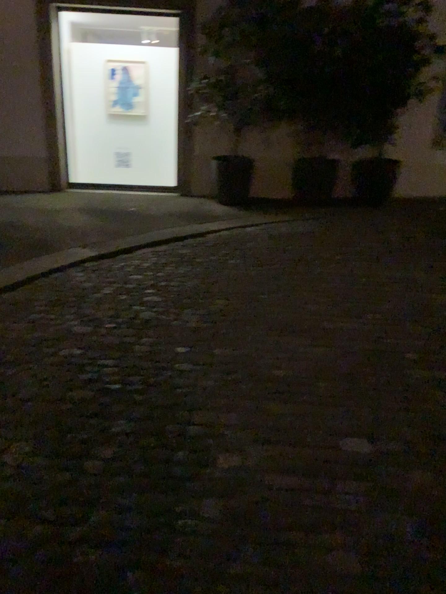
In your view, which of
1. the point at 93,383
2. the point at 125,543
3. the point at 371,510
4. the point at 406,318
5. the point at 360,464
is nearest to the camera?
the point at 125,543

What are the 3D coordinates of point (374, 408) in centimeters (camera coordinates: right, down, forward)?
(69, 54, 225)

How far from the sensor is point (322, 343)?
2840mm

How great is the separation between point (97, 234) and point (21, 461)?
325cm

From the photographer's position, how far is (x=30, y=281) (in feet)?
12.1

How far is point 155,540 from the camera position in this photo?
5.19 feet

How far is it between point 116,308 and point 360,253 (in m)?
2.35

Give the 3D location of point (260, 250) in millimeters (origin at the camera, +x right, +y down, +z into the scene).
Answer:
(352, -369, 4559)

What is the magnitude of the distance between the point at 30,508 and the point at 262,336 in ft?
5.20

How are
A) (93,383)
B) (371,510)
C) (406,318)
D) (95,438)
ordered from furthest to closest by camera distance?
(406,318) > (93,383) > (95,438) > (371,510)

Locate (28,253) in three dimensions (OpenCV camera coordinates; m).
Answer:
(-1.68, -0.32, 4.26)

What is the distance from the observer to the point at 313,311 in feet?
10.7

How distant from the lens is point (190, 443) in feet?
6.65

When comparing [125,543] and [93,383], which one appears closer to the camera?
[125,543]

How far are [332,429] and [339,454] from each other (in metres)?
0.16

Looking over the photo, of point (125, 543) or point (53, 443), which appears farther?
point (53, 443)

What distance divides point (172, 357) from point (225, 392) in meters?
0.44

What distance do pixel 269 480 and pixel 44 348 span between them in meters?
1.55

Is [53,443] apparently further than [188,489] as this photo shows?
Yes

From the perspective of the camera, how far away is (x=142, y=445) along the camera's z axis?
2016mm

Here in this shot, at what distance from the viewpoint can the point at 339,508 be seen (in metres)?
1.70

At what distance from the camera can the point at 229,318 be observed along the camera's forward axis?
316 cm

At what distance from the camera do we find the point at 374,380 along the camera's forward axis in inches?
97.4
